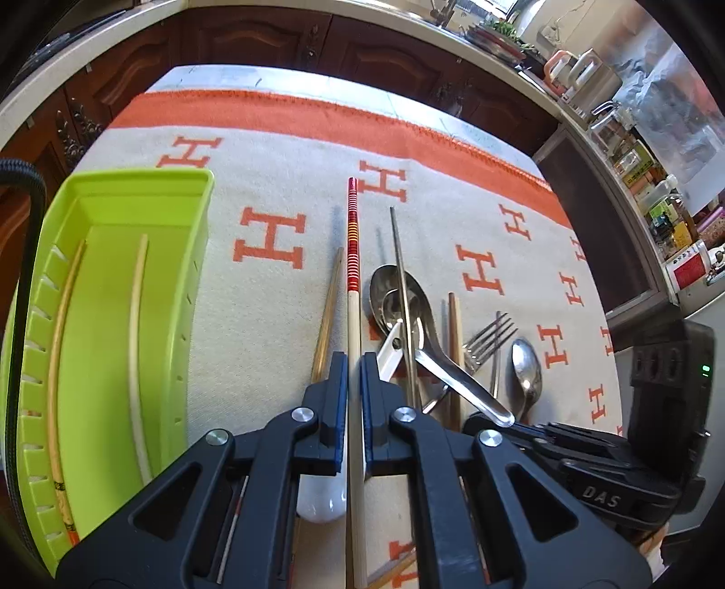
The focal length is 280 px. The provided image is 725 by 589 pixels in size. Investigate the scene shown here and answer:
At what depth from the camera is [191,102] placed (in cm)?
22.1

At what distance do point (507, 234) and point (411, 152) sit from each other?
0.455 ft

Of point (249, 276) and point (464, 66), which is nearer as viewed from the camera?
point (249, 276)

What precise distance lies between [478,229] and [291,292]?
7.56 inches

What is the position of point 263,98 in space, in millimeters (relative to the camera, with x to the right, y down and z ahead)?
(-104, -211, 252)

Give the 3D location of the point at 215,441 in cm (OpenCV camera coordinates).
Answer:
(-4.0, 4.5, 6.3)

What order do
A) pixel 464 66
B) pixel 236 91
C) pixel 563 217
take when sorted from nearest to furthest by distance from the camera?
pixel 236 91
pixel 563 217
pixel 464 66

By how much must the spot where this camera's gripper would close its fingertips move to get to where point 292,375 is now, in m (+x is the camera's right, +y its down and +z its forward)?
(-0.035, 0.016, 0.015)

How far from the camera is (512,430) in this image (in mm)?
127

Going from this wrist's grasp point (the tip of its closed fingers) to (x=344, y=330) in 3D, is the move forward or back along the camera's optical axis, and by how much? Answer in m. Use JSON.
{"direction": "forward", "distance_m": 0.037}

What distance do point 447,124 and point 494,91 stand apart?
45.1 cm

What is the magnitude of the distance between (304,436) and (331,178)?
199 millimetres

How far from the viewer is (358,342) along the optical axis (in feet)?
0.41

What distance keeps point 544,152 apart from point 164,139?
1.00 meters

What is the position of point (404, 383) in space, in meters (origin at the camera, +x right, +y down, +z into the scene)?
(0.030, 0.060, 0.161)

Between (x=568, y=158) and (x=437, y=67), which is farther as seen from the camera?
(x=568, y=158)

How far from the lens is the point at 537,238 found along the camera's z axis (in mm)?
295

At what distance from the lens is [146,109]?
0.657ft

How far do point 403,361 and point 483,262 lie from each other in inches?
5.12

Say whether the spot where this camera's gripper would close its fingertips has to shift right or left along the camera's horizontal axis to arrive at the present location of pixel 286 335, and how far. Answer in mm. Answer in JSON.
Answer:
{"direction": "left", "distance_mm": 39}

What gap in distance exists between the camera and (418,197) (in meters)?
0.24

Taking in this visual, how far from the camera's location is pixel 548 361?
8.35 inches

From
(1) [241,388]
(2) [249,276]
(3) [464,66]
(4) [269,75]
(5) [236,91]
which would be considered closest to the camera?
(1) [241,388]

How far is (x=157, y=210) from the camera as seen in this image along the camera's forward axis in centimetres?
14.3

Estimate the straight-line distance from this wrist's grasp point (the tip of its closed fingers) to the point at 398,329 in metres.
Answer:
0.04

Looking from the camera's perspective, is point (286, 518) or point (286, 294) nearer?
point (286, 518)

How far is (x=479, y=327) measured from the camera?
0.20 meters
